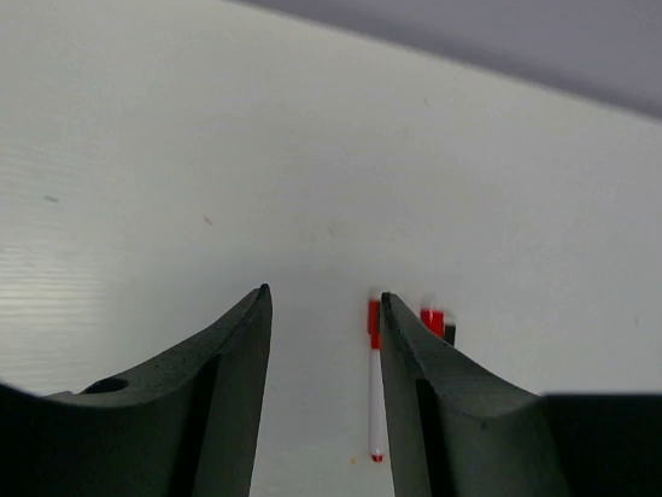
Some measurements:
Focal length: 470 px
A string stretched from the spot at pixel column 353, row 28 to the spot at pixel column 277, row 403 would measure 0.259 m.
The camera depth at the spot at pixel column 551, row 156 is 0.396 m.
The z-distance from the camera to the spot at pixel column 211, row 111 is 0.286 m.
Measured from the camera, the spot at pixel column 277, row 403 is 0.288 m away.
The spot at pixel column 329, row 360 appears at a camera distance of 0.303 m.
Weighing the spot at pixel column 435, row 182 against the spot at pixel column 236, row 158 for camera distance, the nearer is the spot at pixel column 236, row 158.
The segment joining the spot at pixel column 329, row 360 and the spot at pixel column 551, row 156 has a length of 0.259 m.
From the lens, the spot at pixel column 353, row 28 is about 0.333 m away.
